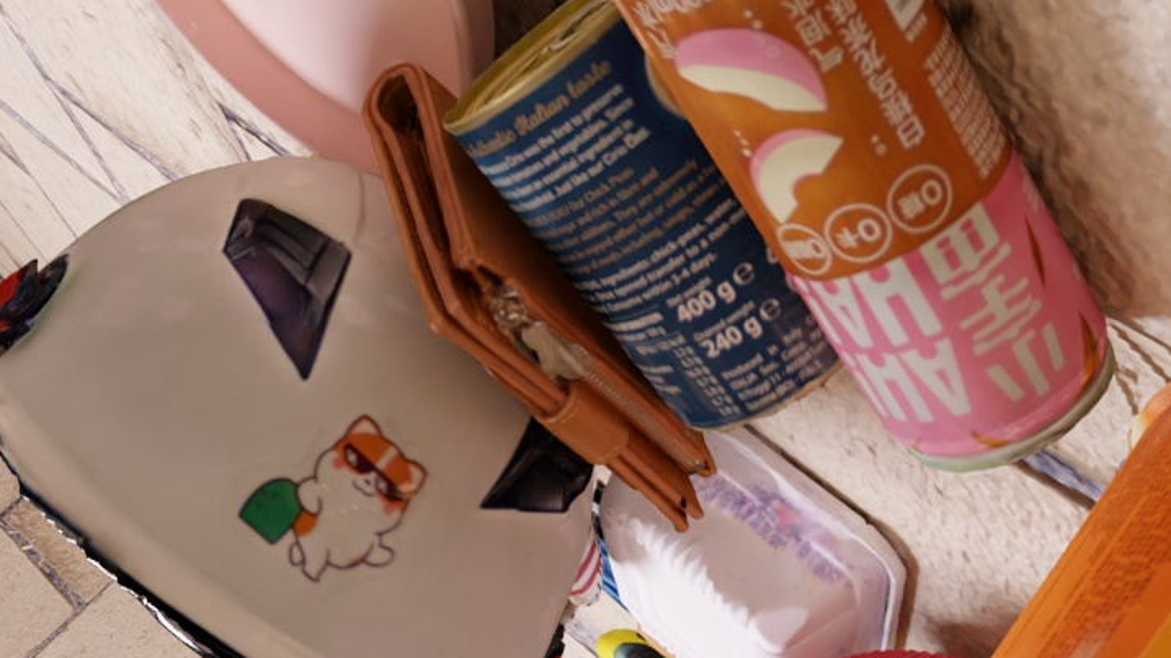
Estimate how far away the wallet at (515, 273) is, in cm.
44.6
